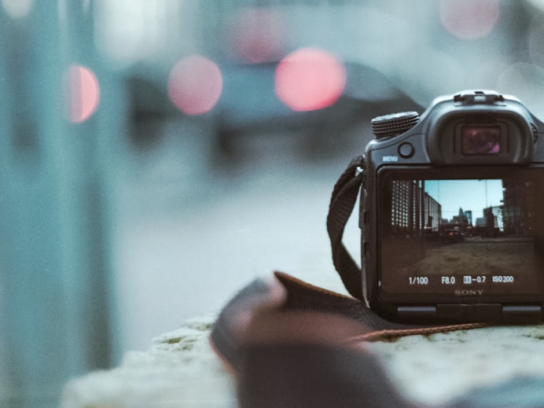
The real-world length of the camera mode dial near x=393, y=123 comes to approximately 0.022 metres.
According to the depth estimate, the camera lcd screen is 0.485 metres from the camera.
